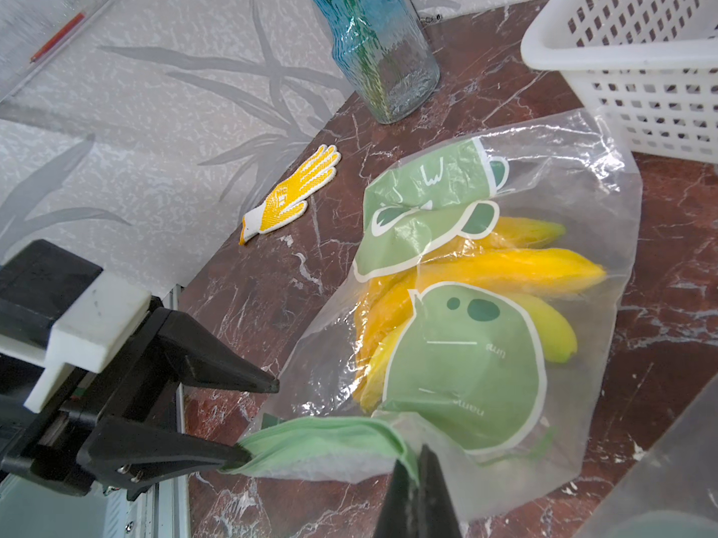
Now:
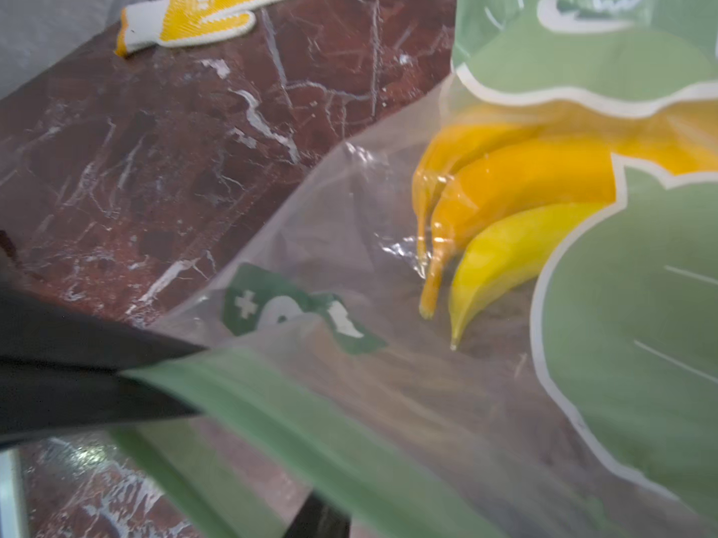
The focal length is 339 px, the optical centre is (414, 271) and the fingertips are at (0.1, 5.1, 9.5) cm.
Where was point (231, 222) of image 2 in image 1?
[287, 338]
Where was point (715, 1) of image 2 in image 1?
[477, 164]
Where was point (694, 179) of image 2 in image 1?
[426, 292]
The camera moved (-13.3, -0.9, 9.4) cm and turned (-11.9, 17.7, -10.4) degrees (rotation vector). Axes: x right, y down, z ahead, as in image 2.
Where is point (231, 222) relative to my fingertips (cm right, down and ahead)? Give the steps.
Match in image 1: (287, 338)
Lens distortion: small
Without the rotation = (287, 338) rotated by (11.9, -17.7, 10.4) degrees = (144, 234)
Parallax in x = 144 - 231 = -87 px
Pixels from centre = 144 - 414 = -270 px
Depth = (focal length * move right - pixels from centre * move ahead) / parallax = (339 * (-13.3) - (-270) * 9.4) / (-87) = (-4508.7 - (-2538)) / (-87) = -1970.7 / (-87) = 22.7 cm
Right of the camera ≈ -12.3 cm
Down from the camera ≈ -3.1 cm
From the fingertips = (right, down, depth) - fingertips = (-12.3, -3.1, 22.7) - (0.1, 5.1, 9.5) = (-12.4, -8.2, 13.2) cm
Would closing now pinch that exact spot? no
